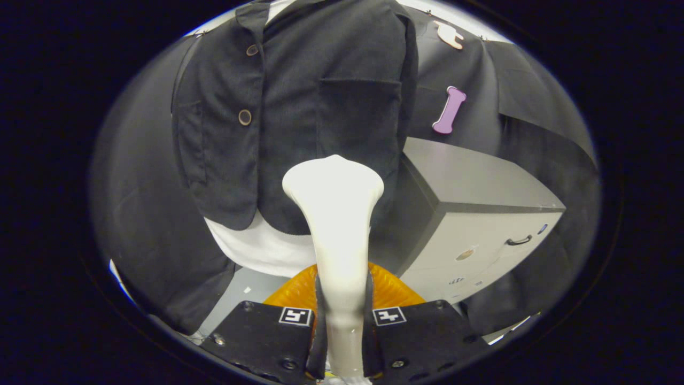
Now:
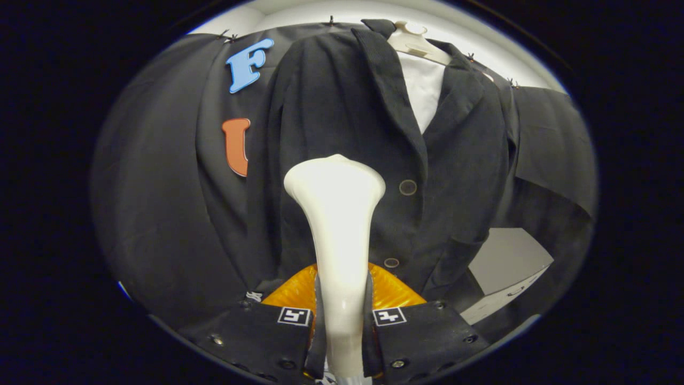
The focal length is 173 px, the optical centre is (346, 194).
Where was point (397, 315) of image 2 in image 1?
on the gripper
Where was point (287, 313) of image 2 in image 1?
on the gripper
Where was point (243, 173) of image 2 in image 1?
hidden
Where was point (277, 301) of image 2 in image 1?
on the gripper
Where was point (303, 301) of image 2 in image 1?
on the gripper
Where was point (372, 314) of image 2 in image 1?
on the gripper
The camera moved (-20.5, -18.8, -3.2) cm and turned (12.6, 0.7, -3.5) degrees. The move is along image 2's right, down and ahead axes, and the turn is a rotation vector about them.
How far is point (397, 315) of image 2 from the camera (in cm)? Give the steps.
Match in image 1: it moves with the camera, so can't triangulate
Depth ≈ 6.0 cm
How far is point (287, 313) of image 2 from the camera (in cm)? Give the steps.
Match in image 1: it moves with the camera, so can't triangulate
Depth ≈ 6.0 cm
